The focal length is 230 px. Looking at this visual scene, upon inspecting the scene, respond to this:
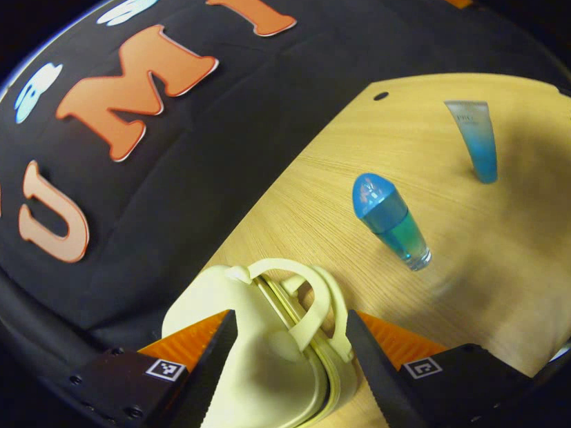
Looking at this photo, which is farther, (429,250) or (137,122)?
(137,122)

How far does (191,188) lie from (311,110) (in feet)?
1.392

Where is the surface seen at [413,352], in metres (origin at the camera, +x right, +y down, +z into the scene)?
(0.063, 0.077, 0.074)

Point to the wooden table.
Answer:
(505,279)

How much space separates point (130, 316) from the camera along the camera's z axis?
1.979 ft

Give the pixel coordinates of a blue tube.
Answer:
(478, 139)

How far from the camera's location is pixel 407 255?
200 mm

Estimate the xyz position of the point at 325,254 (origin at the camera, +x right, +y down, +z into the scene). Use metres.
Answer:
(0.065, 0.075, 0.351)

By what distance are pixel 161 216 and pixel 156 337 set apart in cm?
60.8

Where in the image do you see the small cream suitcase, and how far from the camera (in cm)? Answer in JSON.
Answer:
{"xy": [262, 374], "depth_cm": 13.9}

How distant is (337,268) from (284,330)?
149mm

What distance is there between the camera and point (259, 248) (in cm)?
50.4

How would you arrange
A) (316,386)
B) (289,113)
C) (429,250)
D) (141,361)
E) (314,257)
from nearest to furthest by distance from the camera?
1. (141,361)
2. (316,386)
3. (429,250)
4. (314,257)
5. (289,113)

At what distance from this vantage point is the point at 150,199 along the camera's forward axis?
52.4 centimetres

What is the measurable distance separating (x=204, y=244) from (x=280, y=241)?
0.991ft

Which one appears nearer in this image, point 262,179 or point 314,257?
point 314,257

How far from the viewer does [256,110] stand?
54.0 cm

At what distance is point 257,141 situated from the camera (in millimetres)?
590

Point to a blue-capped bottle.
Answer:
[391, 219]

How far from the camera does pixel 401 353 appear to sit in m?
0.076

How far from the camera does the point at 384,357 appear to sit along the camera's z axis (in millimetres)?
76
